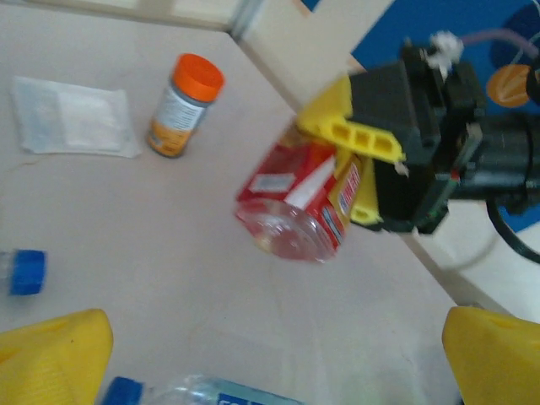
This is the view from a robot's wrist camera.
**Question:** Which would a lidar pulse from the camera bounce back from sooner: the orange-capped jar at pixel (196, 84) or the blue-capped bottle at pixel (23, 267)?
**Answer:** the blue-capped bottle

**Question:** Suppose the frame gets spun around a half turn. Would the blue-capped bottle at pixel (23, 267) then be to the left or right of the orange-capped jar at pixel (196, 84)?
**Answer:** right

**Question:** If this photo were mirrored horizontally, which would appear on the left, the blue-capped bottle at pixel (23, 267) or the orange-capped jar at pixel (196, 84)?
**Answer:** the orange-capped jar

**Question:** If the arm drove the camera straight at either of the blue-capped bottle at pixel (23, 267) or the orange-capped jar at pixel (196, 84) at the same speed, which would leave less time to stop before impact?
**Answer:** the blue-capped bottle

